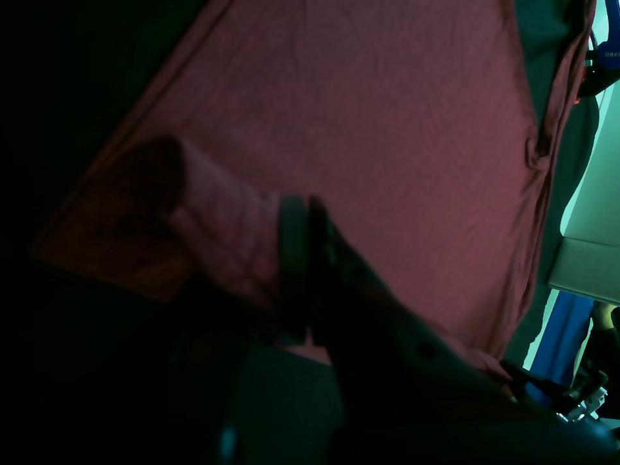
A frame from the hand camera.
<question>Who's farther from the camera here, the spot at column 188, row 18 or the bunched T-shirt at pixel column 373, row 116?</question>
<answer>bunched T-shirt at pixel column 373, row 116</answer>
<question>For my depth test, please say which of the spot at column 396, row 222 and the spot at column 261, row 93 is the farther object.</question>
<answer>spot at column 396, row 222</answer>
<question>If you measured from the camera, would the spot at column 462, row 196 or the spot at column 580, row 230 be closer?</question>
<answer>spot at column 462, row 196</answer>
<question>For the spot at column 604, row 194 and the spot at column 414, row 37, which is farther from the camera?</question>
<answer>spot at column 604, row 194</answer>
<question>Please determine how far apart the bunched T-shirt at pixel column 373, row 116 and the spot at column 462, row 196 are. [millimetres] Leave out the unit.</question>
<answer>178</answer>
